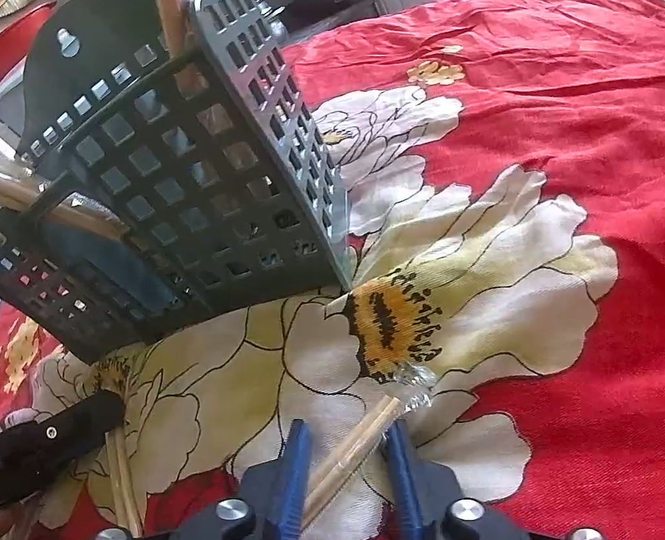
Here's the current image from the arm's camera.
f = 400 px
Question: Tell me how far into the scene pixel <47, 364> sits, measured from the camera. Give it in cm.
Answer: Around 21.1 centimetres.

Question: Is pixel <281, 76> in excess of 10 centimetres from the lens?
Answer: yep

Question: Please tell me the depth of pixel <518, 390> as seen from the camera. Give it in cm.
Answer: Roughly 9.8 centimetres.

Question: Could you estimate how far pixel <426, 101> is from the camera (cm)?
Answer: Close to 21.8 centimetres.

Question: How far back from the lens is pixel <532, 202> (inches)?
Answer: The depth is 5.2 inches.

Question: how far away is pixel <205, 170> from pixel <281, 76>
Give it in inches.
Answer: About 2.1 inches.

